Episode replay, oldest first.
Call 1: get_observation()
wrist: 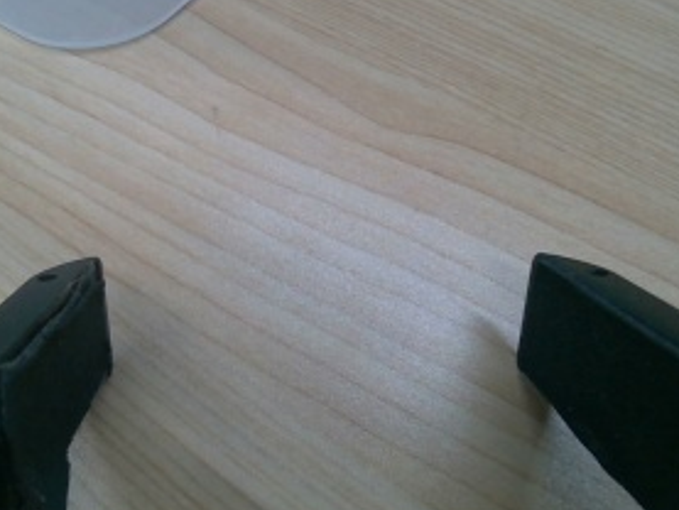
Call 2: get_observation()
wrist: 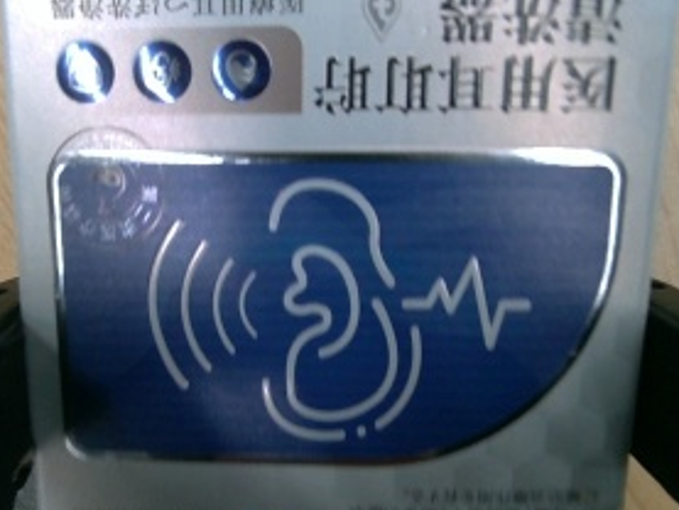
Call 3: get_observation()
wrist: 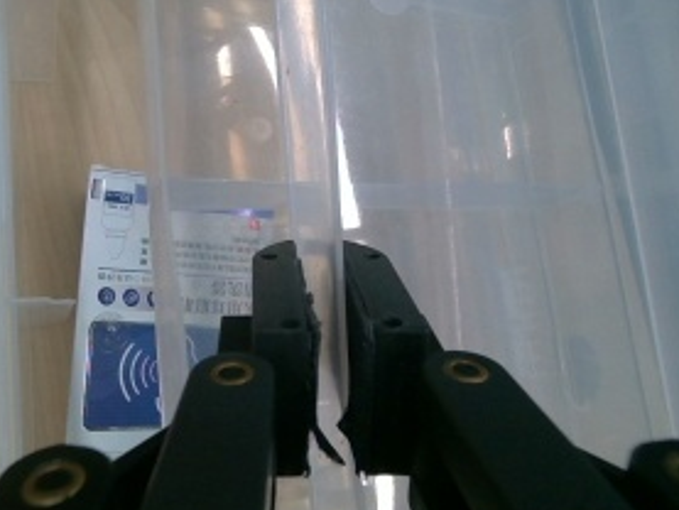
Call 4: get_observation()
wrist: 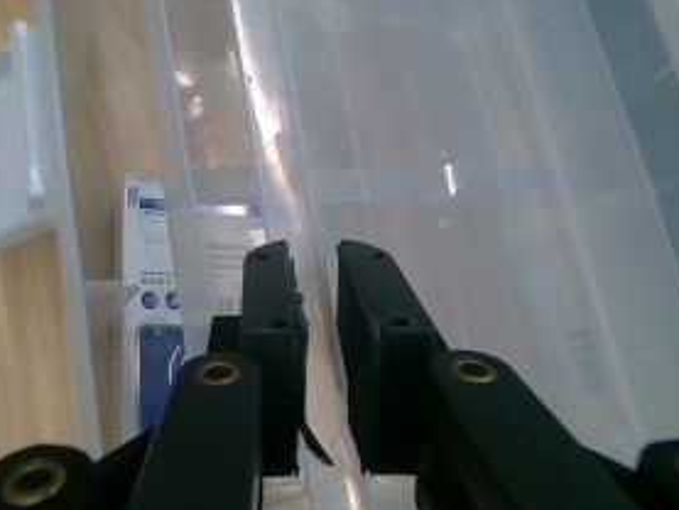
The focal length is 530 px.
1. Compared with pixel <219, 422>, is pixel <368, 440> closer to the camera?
no
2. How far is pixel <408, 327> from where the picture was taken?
approx. 8.2 cm
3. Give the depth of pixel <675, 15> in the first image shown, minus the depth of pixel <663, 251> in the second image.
4.4 cm
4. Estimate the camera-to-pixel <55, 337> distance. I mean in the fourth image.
approx. 22.6 cm
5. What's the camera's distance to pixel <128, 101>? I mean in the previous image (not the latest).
approx. 27.0 cm
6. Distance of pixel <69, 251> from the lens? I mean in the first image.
approx. 10.5 cm
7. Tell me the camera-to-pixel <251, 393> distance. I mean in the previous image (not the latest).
approx. 6.8 cm
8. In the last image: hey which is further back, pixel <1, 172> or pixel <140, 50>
pixel <140, 50>
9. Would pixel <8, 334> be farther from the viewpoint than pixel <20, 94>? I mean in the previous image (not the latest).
no
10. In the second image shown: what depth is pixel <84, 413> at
approx. 6.7 cm
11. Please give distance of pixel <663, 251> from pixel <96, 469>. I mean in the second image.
approx. 11.1 cm
